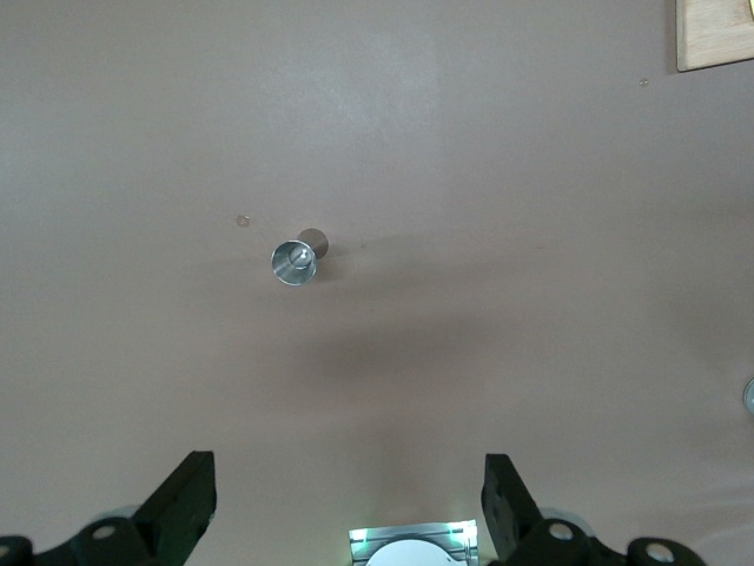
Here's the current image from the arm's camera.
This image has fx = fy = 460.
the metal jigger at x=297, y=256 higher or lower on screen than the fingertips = higher
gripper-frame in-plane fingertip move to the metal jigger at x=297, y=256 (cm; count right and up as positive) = (-8.0, 6.7)
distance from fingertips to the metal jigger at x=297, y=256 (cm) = 34.5
